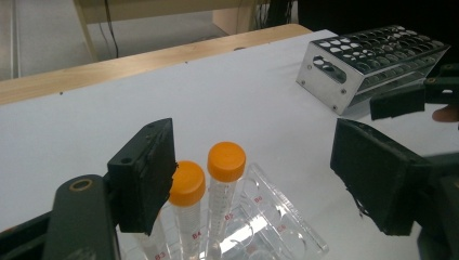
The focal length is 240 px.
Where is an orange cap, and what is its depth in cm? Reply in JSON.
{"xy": [226, 154], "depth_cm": 12.8}
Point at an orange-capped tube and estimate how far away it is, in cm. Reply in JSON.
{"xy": [188, 179], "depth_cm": 11.5}
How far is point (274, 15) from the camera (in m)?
1.459
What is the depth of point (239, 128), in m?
0.317
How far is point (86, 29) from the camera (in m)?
1.325
